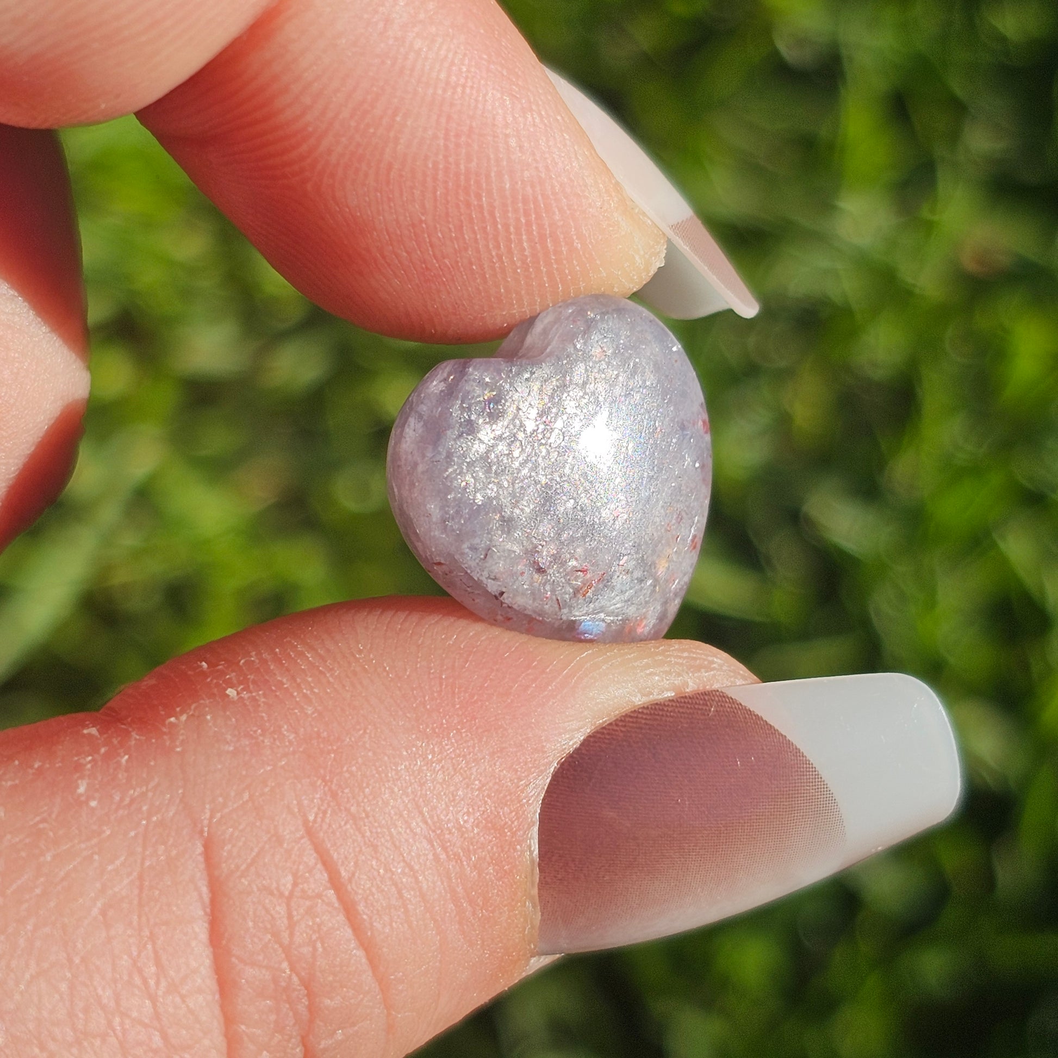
1. I'm curious how wide the french manicure nail seen at 734,803 is. Round it.
1 cm
2. Okay, and how long is the french manicure nail seen at 734,803? Round it.
2 cm
3. Does the lavender crystal heart seen at 559,473 fit in 3 cm of space side to side?
yes
4. How far into the scene is the french manicure nail seen at 734,803, counting from the camera? Round it.
9 cm
